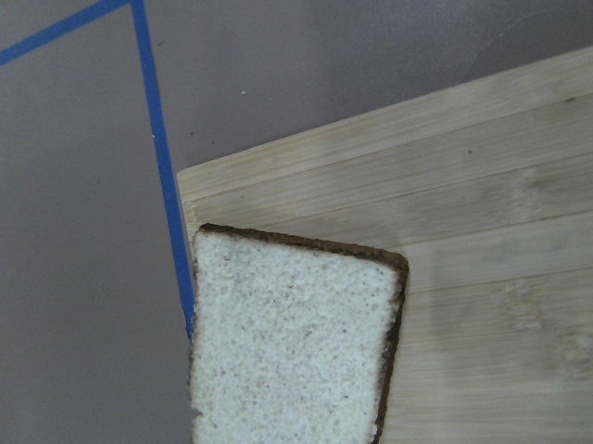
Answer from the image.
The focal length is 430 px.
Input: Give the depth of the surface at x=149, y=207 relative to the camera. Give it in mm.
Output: Roughly 272 mm from the viewpoint.
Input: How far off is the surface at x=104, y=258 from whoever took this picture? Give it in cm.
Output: Depth: 28.8 cm.
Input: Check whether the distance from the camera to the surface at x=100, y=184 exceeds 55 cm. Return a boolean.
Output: false
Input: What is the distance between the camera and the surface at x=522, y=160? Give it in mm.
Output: 185 mm, roughly.
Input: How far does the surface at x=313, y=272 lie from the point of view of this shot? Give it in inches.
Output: The camera is 8.1 in from the surface at x=313, y=272.
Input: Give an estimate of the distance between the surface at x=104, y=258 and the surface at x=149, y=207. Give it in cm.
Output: Best guess: 5.2 cm.
